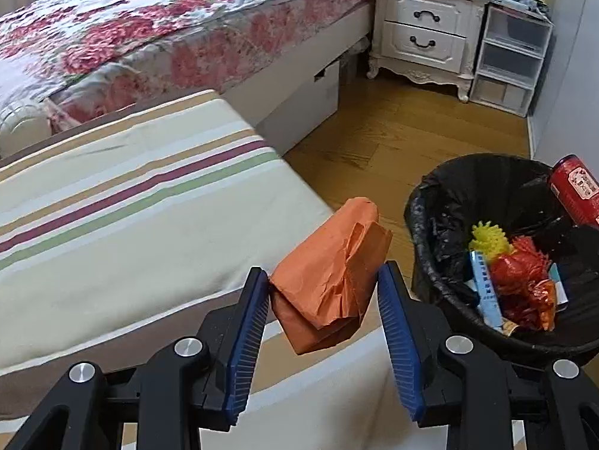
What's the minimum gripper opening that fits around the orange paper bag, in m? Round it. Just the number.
0.03

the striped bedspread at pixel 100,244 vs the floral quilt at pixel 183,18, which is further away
floral quilt

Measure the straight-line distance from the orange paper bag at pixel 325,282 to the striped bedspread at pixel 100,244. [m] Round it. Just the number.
0.19

